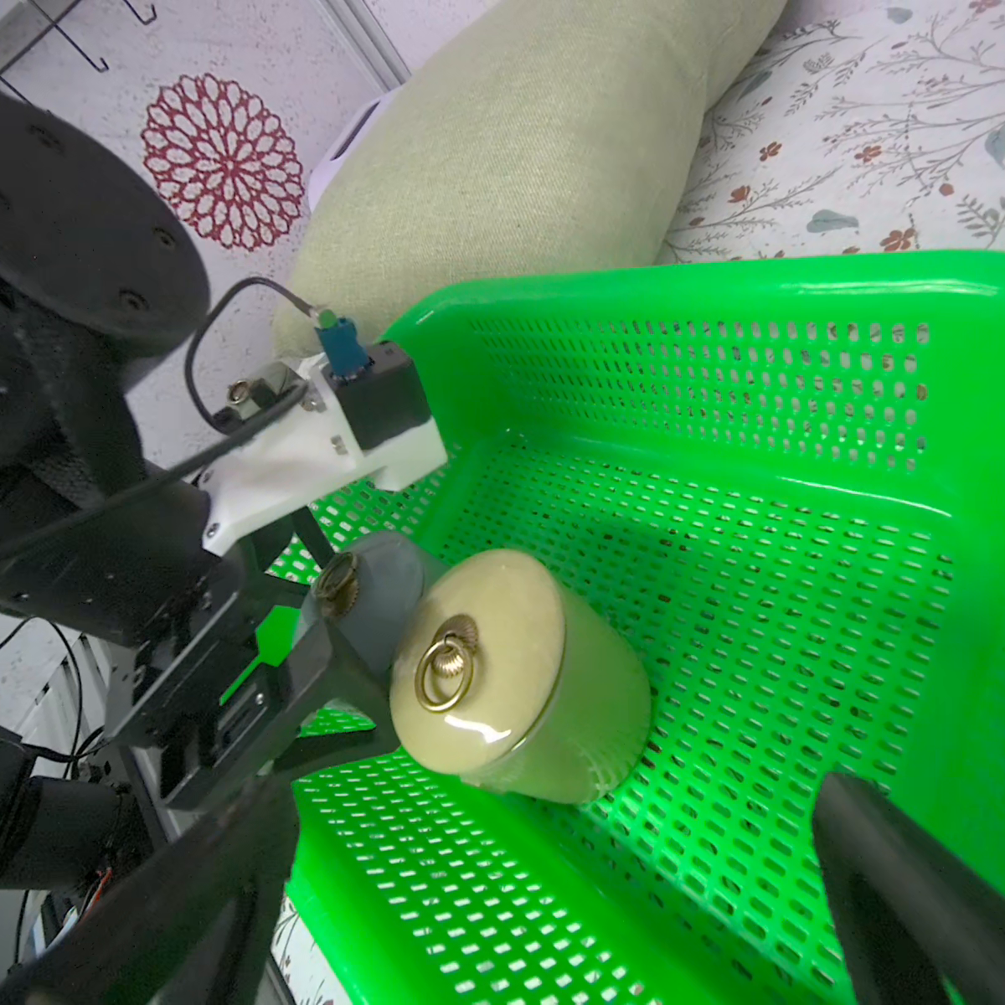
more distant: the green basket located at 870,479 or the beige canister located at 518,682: the green basket
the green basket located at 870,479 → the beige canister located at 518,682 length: 17.3 cm
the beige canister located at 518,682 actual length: 10.9 cm
